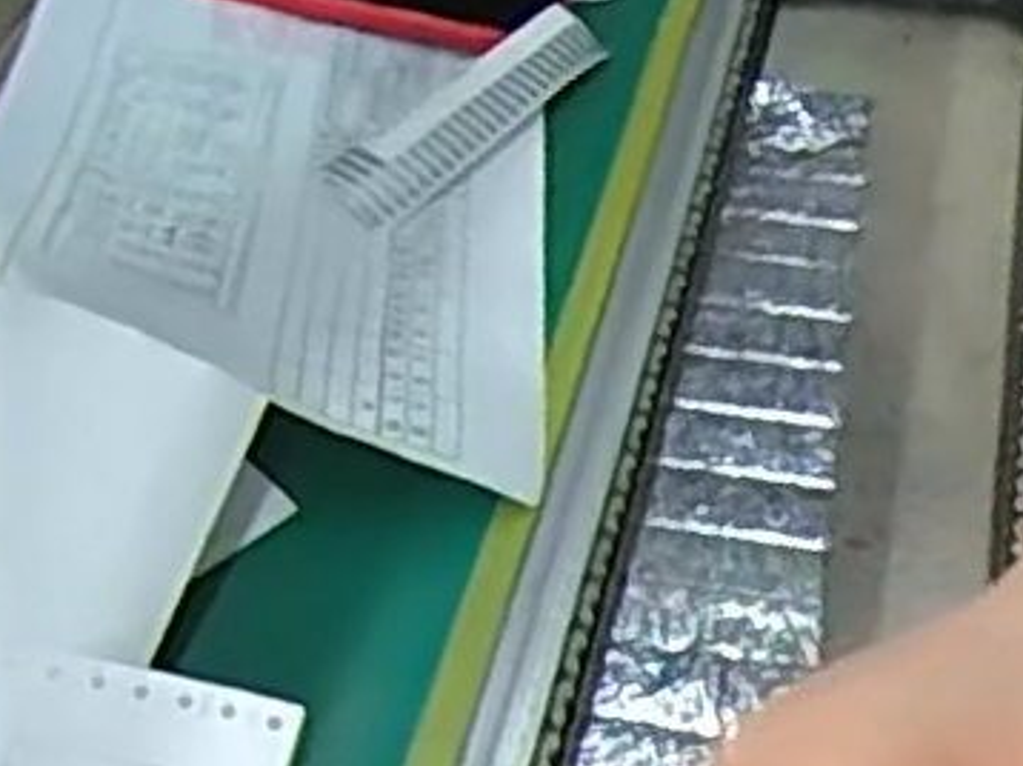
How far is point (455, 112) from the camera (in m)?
0.671
